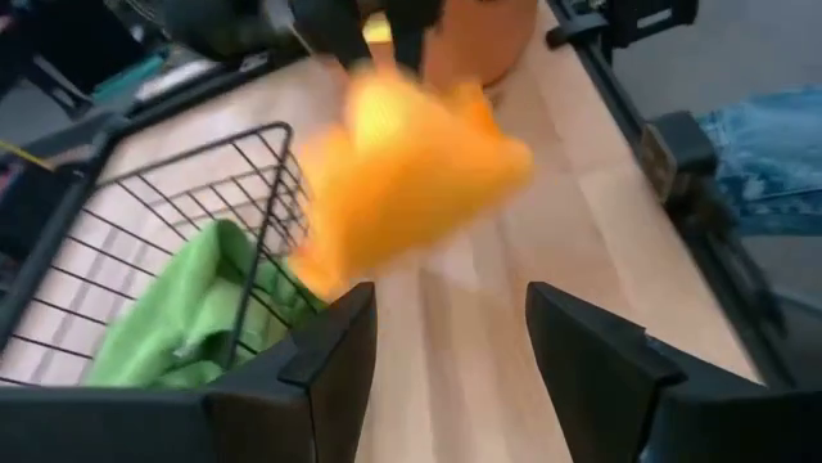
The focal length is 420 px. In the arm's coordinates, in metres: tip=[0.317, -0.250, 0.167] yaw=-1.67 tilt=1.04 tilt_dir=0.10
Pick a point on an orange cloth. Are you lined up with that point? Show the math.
Orange cloth: at (420, 165)
Where the gripper would land if it went straight down: (531, 447)
Error right in the image ~ -0.015 m
Error up in the image ~ 0.082 m
Image right, in the arm's axes = (cos(yaw), sin(yaw)) = (cos(-1.67), sin(-1.67)) = (-0.099, -0.995)
Image up, in the arm's axes = (-sin(yaw), cos(yaw)) = (0.995, -0.099)
Move = error right * image right + error up * image up = -0.015 * (-0.099, -0.995) + 0.082 * (0.995, -0.099) = (0.083, 0.007) m
Goal = tip + move = (0.317, -0.250) + (0.083, 0.007) = (0.400, -0.243) m
Length of the move = sqrt(0.083**2 + 0.007**2) = 0.083 m
Lined up (within 0.02 m)? 0.083 >= 0.02, so no
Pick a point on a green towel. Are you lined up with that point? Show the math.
Green towel: at (167, 341)
Where the gripper would land if it went straight down: (531, 447)
Error right in the image ~ -0.219 m
Error up in the image ~ 0.060 m
Image right, in the arm's axes = (cos(yaw), sin(yaw)) = (cos(-1.67), sin(-1.67)) = (-0.099, -0.995)
Image up, in the arm's axes = (-sin(yaw), cos(yaw)) = (0.995, -0.099)
Move = error right * image right + error up * image up = -0.219 * (-0.099, -0.995) + 0.060 * (0.995, -0.099) = (0.081, 0.212) m
Goal = tip + move = (0.317, -0.250) + (0.081, 0.212) = (0.398, -0.038) m
Length of the move = sqrt(0.081**2 + 0.212**2) = 0.227 m
Lined up (within 0.02 m)? 0.227 >= 0.02, so no
